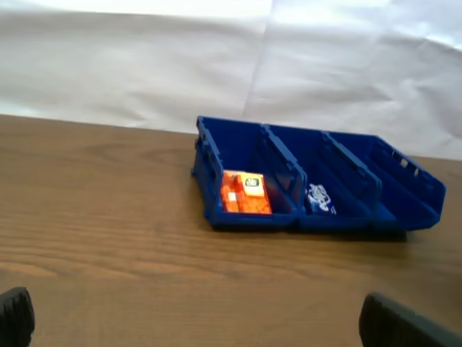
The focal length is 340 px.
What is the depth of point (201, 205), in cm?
43.4
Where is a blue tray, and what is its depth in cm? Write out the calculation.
Location: (363, 185)
Opposite edges: (191, 169), (443, 198)
Span in pixels = √((443 - 191)² + (198 - 169)²) = 254 px
True span ≈ 32.2 cm
Depth = focal length · true span / span in pixels = 340 · 32.2 / 254 = 43.1 cm
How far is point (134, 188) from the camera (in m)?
0.441
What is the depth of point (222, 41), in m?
0.536
